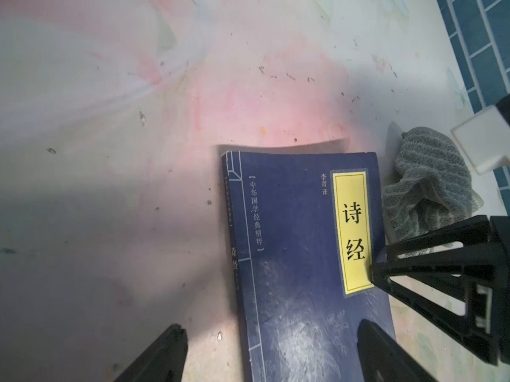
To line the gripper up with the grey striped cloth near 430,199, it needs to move 16.2 centimetres to the right.
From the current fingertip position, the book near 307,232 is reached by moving 2.6 centimetres to the right, 0.0 centimetres up and 6.7 centimetres forward.
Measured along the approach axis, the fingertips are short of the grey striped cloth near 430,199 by 13.4 centimetres.
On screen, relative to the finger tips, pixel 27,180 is higher.
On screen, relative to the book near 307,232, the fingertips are lower.
